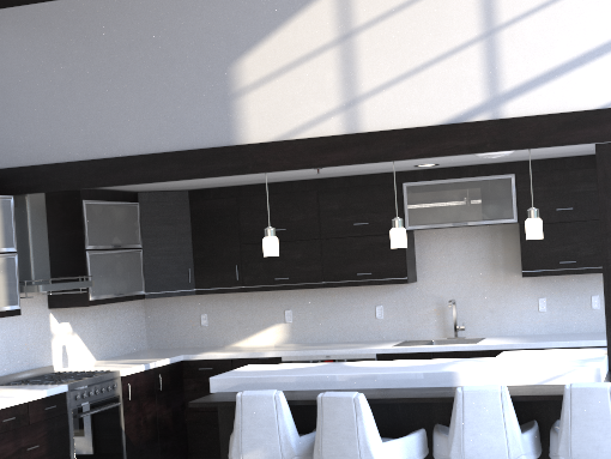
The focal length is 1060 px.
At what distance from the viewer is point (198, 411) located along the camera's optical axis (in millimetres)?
8848

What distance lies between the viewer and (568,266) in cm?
818

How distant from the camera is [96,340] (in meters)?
8.89

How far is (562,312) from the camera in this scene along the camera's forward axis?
8522mm

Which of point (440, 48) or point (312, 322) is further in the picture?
point (312, 322)

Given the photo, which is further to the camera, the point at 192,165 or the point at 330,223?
the point at 330,223

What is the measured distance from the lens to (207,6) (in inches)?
275

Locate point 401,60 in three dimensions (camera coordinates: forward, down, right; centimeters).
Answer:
(657, -104, 59)

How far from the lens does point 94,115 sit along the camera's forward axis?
23.8 feet

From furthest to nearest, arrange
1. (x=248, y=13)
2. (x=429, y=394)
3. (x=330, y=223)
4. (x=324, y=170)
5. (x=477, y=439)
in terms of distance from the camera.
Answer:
(x=330, y=223) → (x=324, y=170) → (x=248, y=13) → (x=429, y=394) → (x=477, y=439)

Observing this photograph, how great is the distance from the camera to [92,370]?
801cm

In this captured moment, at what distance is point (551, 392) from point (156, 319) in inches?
198

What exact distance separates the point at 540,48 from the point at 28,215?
3.72 meters

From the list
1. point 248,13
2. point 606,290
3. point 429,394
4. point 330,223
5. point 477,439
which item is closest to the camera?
point 477,439

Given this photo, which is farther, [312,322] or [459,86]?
[312,322]

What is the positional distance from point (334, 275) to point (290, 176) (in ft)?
3.04

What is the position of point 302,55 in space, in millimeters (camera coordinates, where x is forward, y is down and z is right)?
(6783, -1098, -18)

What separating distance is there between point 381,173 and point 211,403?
11.0 feet

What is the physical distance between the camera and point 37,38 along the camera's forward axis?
7406mm

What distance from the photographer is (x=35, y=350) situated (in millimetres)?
8039

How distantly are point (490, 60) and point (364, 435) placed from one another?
245 cm

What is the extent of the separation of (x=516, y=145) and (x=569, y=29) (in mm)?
737

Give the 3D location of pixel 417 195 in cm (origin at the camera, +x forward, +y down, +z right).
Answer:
(857, -27, 90)
